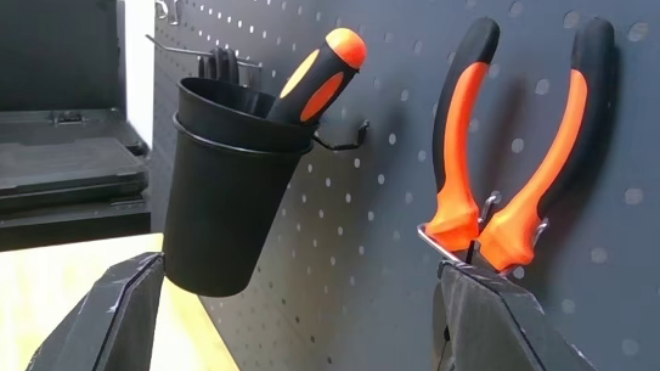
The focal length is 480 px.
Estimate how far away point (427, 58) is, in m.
0.240
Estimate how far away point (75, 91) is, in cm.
148.0
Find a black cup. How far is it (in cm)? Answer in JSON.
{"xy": [224, 185], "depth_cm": 26.2}
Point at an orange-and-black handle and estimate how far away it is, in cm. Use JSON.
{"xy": [320, 71], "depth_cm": 23.1}
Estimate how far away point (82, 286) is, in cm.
60.1
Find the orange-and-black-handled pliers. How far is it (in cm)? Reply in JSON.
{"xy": [553, 172], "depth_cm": 17.5}
